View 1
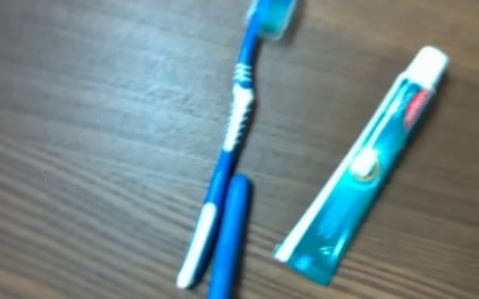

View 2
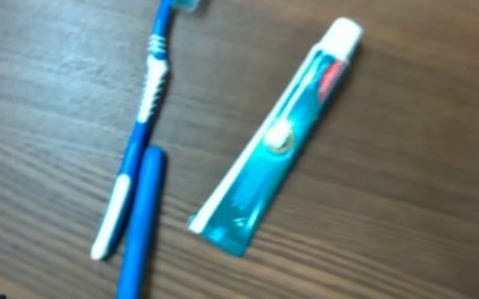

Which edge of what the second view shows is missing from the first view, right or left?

right

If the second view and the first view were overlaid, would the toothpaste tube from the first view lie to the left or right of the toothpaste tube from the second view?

right

